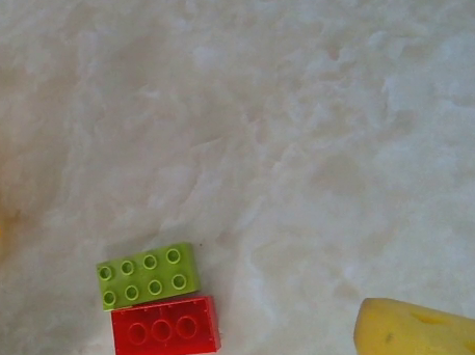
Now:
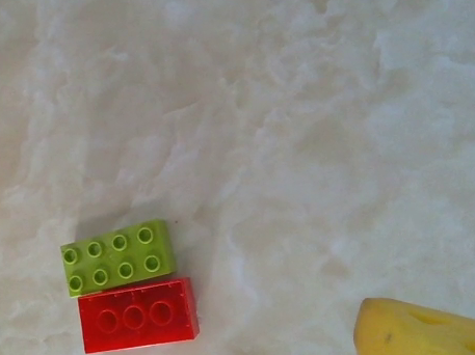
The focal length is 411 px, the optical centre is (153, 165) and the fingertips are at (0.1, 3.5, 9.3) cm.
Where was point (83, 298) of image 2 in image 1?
[116, 312]
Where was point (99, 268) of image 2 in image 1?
[131, 284]
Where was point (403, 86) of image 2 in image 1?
[410, 126]
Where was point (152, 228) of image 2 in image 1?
[179, 250]
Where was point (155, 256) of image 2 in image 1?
[182, 275]
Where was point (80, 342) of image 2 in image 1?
[112, 351]
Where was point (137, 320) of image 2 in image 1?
[165, 333]
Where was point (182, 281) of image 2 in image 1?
[206, 299]
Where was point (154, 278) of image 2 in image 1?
[180, 295]
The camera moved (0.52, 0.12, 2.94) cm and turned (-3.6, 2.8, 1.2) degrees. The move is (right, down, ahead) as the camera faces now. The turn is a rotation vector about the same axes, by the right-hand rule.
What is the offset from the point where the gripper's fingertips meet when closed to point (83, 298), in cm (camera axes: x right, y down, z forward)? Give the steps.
In image 1: (116, 312)
Lens distortion: small
With the camera's turn undone = (116, 312) rotated by (3.6, -2.8, -1.2) degrees = (99, 285)
Disparity in x = 99 - 83 = 16 px
Pixels from centre = 99 - 153 = -54 px
Depth = (focal length * move right - pixels from centre * move ahead) / disparity = (411 * 0.52 - (-54) * 2.94) / 16 = (213.72 - (-158.76)) / 16 = 372.48 / 16 = 23.3 cm
Right of the camera = (x - centre x) * depth / focal length = (83 - 153) * 23.3 / 411 = -4.0 cm
Down from the camera = (y - centre y) * depth / focal length = (298 - 165) * 23.3 / 411 = 7.5 cm
Offset = (right, down, depth) - fingertips = (-4.0, 7.5, 23.3) - (0.1, 3.5, 9.3) = (-4.1, 4.0, 14.0) cm
Would the fingertips close on that exact spot? no
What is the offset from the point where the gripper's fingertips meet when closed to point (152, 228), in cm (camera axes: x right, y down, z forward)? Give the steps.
In image 1: (179, 250)
Lens distortion: small
With the camera's turn undone = (179, 250) rotated by (3.6, -2.8, -1.2) degrees = (160, 223)
Disparity in x = 160 - 152 = 8 px, too small to triangulate
Depth ≈ 23.4 cm
Right of the camera = (x - centre x) * depth / focal length = (152 - 153) * 23.4 / 411 = -0.1 cm
Down from the camera = (y - centre y) * depth / focal length = (228 - 165) * 23.4 / 411 = 3.6 cm
Offset = (right, down, depth) - fingertips = (-0.1, 3.6, 23.4) - (0.1, 3.5, 9.3) = (-0.2, 0.1, 14.1) cm
Would the fingertips close on that exact spot? no
